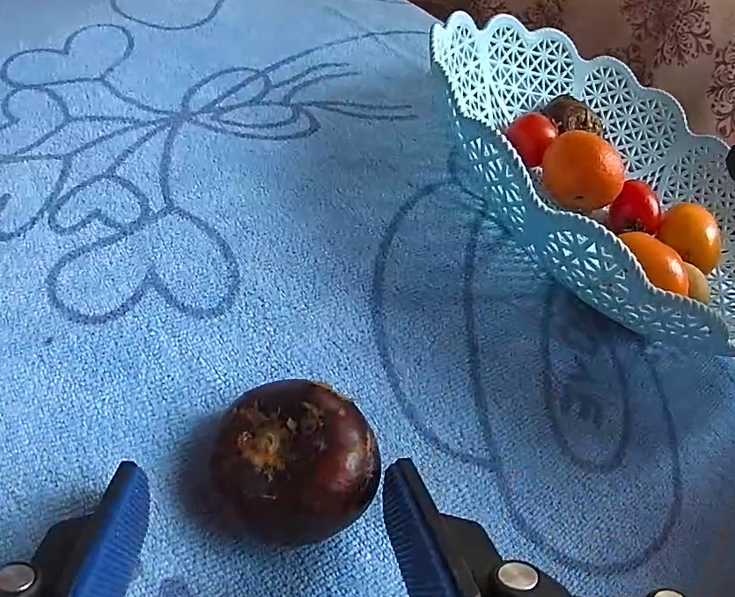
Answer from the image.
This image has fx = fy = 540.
Q: The surface at 717,238 or the dark purple mangosteen @ 294,459, farther from camera?
A: the surface at 717,238
Q: Say how much deeper the light blue lattice basket @ 536,246 sits than the blue tablecloth @ 8,369. No need to be exact. Say it as you would aloud.
A: five centimetres
Q: In this picture, how far from the camera is the surface at 584,577? No need to be exact. Say it as you would aloud.
A: thirteen centimetres
Q: What is the distance between the camera and the surface at 375,527? No need to be exact. Say it as you would aloud.
A: thirteen centimetres
Q: What distance is the surface at 40,213 from the camera at? No need to be exact. Say it as you would aloud.
A: seventeen centimetres
Q: The surface at 661,232 vs the surface at 309,447: is the first one farther from the camera? Reply YES or NO.
A: YES
Q: I'm checking: the surface at 304,92 further than 60 centimetres from the camera? Reply YES or NO.
A: NO
